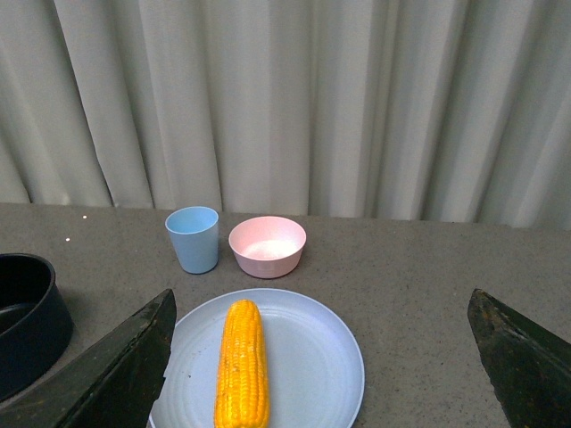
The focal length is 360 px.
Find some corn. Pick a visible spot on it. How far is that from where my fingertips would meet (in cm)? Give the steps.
Where the fingertips would meet: pixel (313, 298), depth: about 10.0 cm
Corn: pixel (243, 390), depth: about 32.3 cm
Forward = object depth - fingertip depth = 32.3 - 10.0 = 22.3 cm
Right of the fingertips: about -4.7 cm
Down from the fingertips: about 13.4 cm
Straight-line distance = sqrt(forward^2 + right^2 + down^2) = sqrt(22.3^2 + (-4.7)^2 + 13.4^2) = 26.4 cm
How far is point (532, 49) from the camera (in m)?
0.54
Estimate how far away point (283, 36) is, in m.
0.53
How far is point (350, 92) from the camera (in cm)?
57.7
